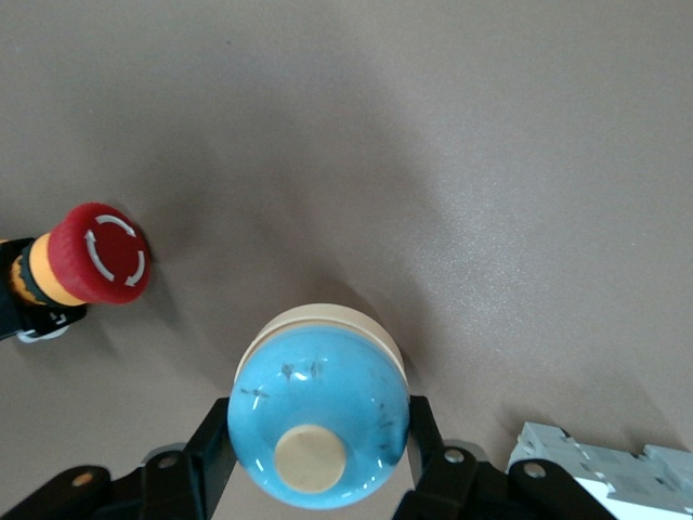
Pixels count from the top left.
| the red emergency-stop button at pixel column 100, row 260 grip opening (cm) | 3.5 |
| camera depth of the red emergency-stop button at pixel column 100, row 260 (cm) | 14.1 |
